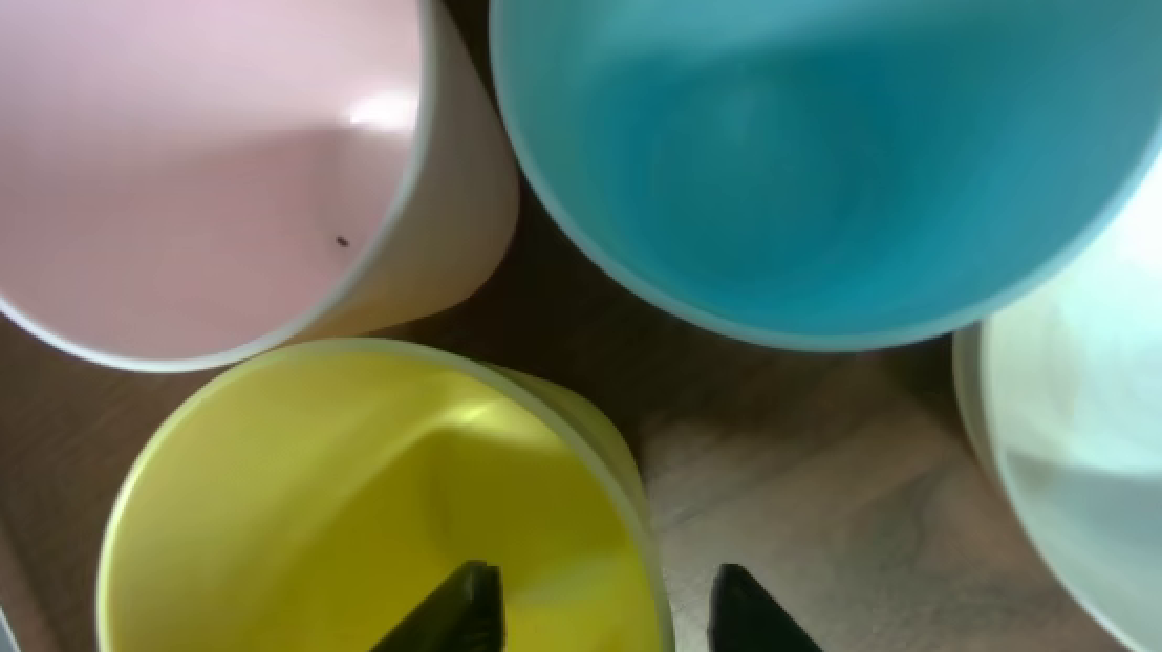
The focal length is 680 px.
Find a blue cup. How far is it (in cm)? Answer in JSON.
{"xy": [829, 164], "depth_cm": 15.3}
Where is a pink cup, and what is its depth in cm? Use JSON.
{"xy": [223, 166], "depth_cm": 14.6}
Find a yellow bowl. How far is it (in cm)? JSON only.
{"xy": [368, 460], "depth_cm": 14.2}
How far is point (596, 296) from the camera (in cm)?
16.4
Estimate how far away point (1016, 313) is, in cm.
15.0
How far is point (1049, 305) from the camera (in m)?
0.149
